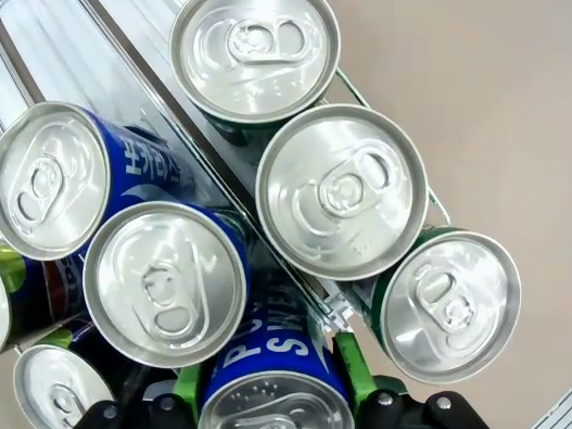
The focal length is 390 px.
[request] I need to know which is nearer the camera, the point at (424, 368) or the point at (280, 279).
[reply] The point at (424, 368).
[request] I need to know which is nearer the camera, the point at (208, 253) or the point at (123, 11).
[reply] The point at (208, 253).
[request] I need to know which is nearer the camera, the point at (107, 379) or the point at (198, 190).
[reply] The point at (107, 379).
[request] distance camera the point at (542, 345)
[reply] Roughly 0.27 metres.
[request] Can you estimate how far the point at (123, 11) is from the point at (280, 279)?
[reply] Roughly 0.22 metres.
